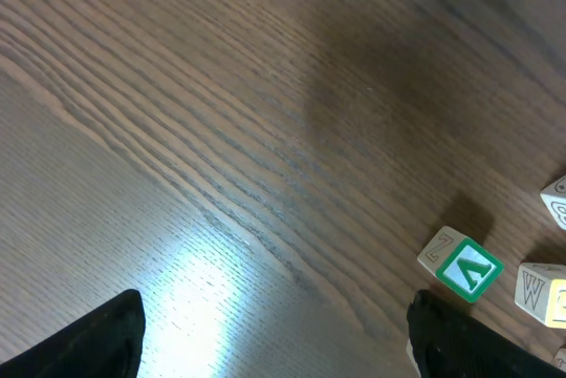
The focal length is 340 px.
- width of the green block @ x=471, y=269 in scene: 30 millimeters
- sensor-to-green block @ x=471, y=269 distance: 200 millimeters
